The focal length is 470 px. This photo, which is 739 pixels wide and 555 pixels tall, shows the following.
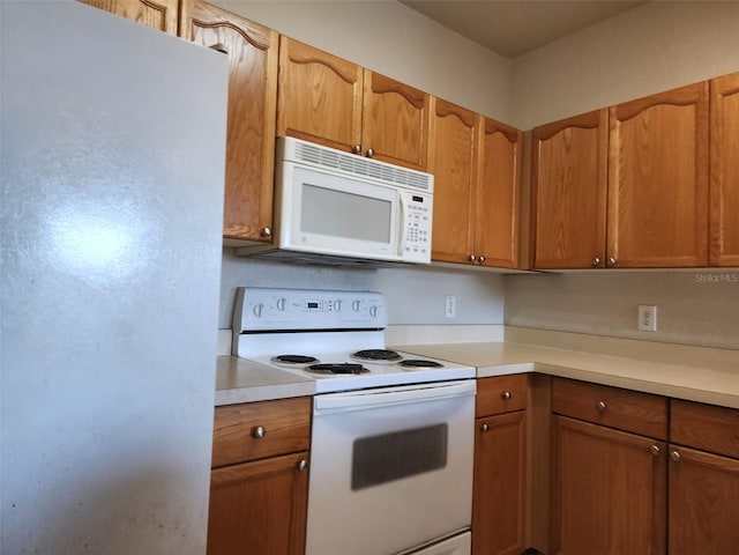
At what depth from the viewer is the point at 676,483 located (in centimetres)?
153

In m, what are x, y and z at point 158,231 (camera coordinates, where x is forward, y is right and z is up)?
(0.91, -0.41, 0.09)

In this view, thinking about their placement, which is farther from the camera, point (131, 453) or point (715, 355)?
point (715, 355)

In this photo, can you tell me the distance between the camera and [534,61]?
2.69 m

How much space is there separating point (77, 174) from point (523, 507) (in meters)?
1.99

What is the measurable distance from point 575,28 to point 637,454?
6.87 feet

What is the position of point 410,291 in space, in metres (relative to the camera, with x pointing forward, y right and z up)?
(2.39, 0.21, -0.07)

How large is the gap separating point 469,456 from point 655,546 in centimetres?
66

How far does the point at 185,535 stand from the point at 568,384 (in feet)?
4.83

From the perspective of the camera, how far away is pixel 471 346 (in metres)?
2.44

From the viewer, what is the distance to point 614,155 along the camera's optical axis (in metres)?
2.01

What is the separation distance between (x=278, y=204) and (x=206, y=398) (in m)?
0.80

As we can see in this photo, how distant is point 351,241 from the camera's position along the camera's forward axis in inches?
68.3

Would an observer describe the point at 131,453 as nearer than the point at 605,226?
Yes

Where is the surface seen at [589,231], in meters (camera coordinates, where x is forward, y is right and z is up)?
(2.08, 0.97, 0.20)

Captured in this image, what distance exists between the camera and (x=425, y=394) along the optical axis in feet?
5.23

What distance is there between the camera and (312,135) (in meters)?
1.70

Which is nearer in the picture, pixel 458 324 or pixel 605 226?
pixel 605 226

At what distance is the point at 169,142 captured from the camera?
3.01 feet

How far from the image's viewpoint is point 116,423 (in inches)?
33.8

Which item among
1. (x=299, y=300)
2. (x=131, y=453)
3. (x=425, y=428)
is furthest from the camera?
(x=299, y=300)

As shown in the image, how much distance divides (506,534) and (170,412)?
156 centimetres

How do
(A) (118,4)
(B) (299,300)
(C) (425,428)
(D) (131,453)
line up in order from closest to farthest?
(D) (131,453), (A) (118,4), (C) (425,428), (B) (299,300)
